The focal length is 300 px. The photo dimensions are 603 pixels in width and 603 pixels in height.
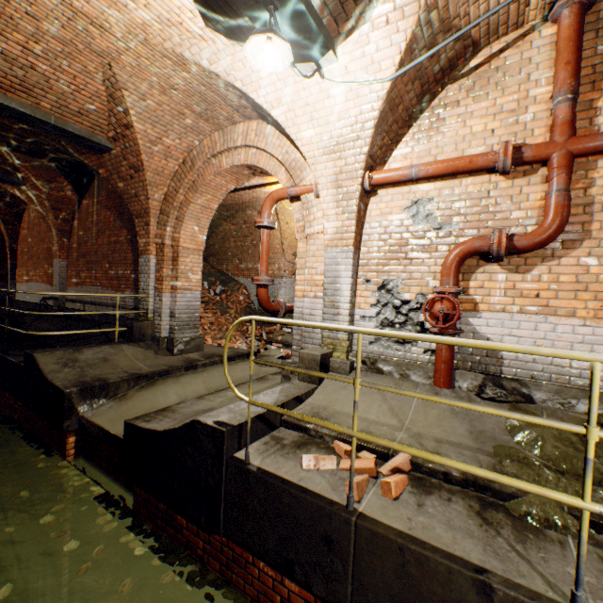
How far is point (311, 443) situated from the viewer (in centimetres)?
312

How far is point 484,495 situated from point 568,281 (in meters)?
2.42

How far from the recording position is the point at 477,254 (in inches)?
143

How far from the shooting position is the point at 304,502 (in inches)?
91.0

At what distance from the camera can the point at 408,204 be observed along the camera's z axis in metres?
4.16

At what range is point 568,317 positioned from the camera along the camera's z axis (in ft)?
10.7

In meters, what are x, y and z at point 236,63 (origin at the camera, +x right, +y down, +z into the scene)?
(-0.85, -3.13, 3.96)

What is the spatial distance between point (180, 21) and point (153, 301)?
5297 mm

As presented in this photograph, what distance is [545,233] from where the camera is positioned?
10.5ft

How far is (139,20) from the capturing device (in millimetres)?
3654

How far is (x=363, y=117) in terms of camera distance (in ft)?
12.6

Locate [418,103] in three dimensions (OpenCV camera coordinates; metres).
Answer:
(1.59, -2.68, 4.08)

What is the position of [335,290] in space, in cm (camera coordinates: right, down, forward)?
(52, -16, 452)

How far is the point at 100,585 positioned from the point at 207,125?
25.9 ft

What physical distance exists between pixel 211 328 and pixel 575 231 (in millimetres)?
8851

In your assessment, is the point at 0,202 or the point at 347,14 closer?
the point at 347,14

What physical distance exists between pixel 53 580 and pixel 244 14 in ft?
27.5

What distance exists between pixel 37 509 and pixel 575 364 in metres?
8.36

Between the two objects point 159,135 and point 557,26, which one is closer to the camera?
point 557,26

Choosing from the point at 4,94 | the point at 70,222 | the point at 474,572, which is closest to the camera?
the point at 474,572

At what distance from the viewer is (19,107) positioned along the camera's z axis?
4.92 metres

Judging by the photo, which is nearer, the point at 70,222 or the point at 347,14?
the point at 347,14

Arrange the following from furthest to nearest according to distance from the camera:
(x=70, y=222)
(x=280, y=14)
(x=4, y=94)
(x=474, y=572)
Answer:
(x=70, y=222), (x=4, y=94), (x=280, y=14), (x=474, y=572)
